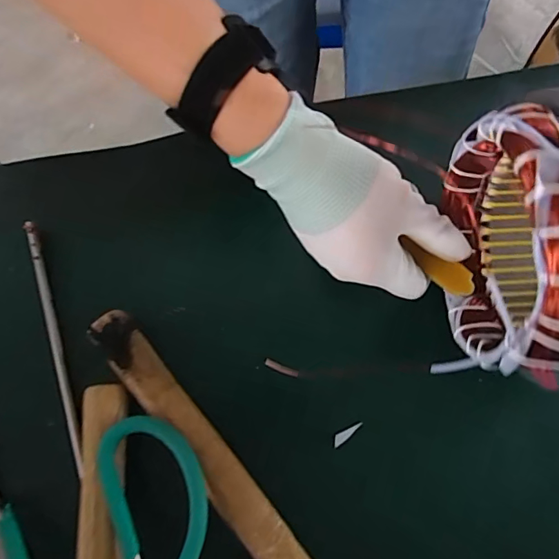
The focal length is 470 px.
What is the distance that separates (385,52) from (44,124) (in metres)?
1.106

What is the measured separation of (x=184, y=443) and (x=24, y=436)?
0.350 ft

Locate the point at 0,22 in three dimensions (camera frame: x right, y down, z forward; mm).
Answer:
(-825, -769, 1443)

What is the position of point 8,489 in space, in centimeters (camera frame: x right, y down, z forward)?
(-16.0, 12.4, 29.6)

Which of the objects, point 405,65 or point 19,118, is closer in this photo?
point 405,65

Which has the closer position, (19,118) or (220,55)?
(220,55)

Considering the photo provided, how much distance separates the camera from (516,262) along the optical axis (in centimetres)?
29.5

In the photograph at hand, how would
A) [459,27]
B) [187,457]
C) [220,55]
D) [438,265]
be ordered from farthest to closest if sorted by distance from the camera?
[459,27] > [438,265] > [187,457] > [220,55]

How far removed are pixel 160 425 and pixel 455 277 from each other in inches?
7.95

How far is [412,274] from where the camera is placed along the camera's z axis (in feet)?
0.971

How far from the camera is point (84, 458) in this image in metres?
0.285

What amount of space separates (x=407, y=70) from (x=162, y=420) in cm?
46.2

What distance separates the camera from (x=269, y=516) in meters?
0.269

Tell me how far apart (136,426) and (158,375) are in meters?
0.031

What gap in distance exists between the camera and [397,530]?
287 mm

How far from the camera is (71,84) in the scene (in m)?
1.330

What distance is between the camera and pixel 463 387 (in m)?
0.310

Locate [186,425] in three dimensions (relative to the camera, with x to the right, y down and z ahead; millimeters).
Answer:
(-53, 84, 281)

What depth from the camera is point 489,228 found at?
11.95 inches

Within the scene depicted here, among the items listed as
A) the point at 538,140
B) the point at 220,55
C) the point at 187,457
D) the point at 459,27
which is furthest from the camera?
the point at 459,27

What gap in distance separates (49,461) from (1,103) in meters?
1.350

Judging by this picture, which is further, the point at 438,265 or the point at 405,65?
the point at 405,65

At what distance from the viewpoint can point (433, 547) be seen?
28.5cm
